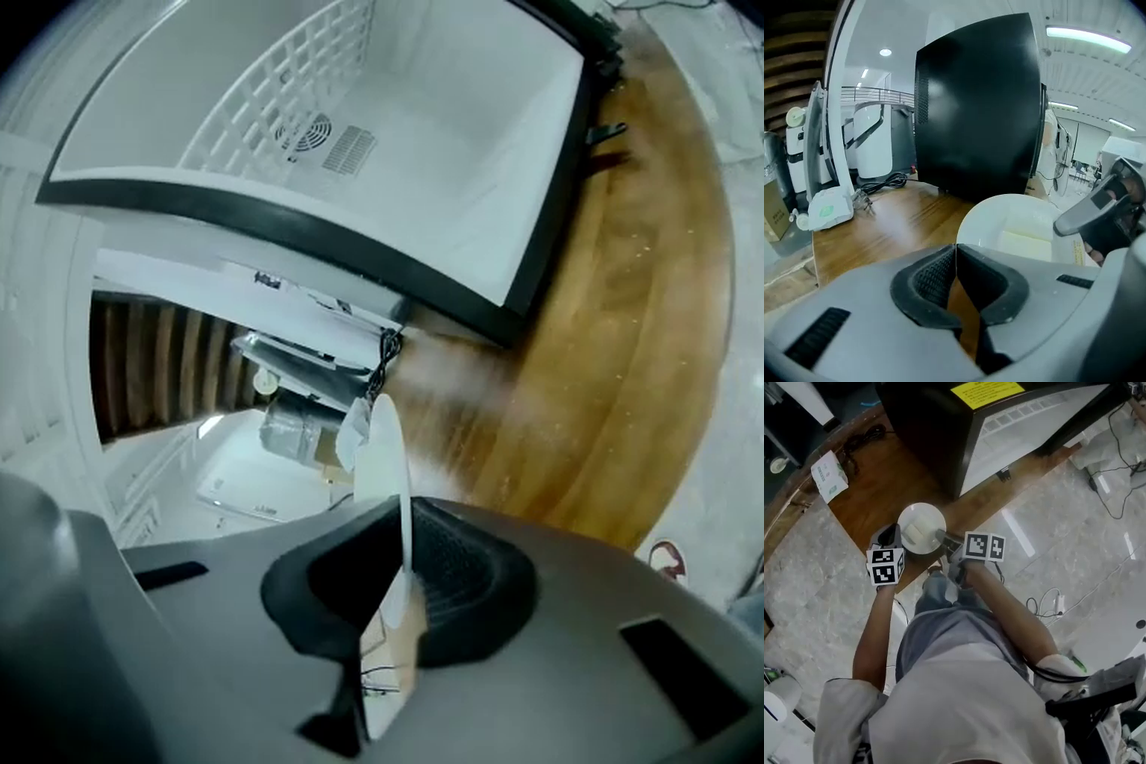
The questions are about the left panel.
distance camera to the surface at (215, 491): 3.6 m
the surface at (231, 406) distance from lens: 3.4 m
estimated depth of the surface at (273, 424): 2.6 m
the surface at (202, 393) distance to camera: 3.0 m
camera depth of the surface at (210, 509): 3.3 m
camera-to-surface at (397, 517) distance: 0.1 m
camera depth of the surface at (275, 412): 2.7 m
